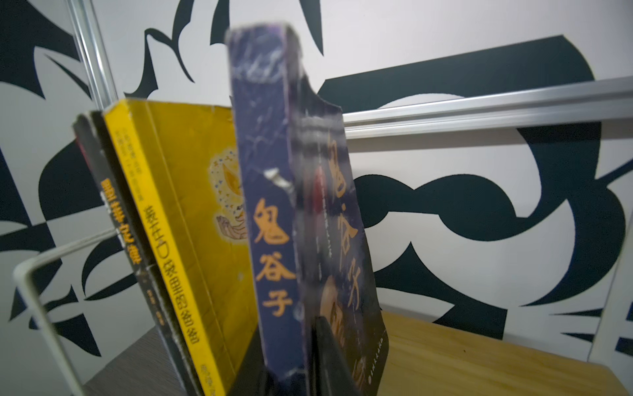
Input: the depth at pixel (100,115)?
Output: 9.3 cm
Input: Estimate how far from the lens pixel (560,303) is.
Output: 26.1 cm
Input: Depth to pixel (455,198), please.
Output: 27.7 cm
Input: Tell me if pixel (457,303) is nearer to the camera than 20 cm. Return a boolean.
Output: false
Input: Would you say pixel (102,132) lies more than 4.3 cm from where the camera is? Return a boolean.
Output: true
